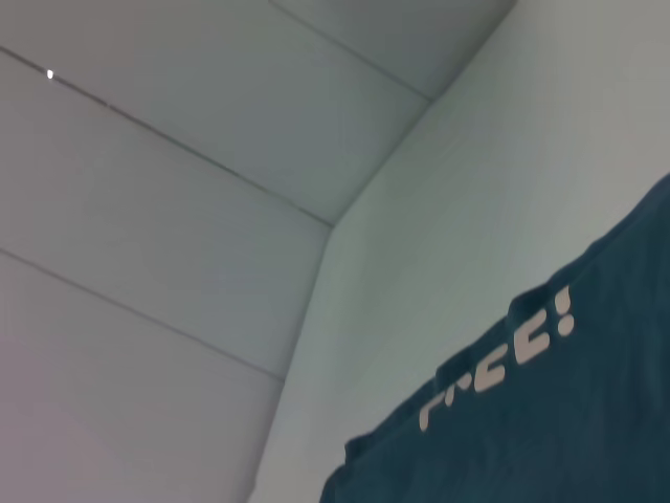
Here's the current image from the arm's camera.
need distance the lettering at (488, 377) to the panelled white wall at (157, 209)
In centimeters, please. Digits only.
82.1
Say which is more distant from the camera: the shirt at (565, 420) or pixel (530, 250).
pixel (530, 250)
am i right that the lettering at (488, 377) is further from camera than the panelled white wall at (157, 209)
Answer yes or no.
no
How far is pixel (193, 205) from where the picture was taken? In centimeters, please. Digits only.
120.0
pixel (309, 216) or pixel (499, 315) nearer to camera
pixel (499, 315)
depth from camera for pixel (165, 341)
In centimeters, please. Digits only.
105.3
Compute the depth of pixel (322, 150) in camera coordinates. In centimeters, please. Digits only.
119.6
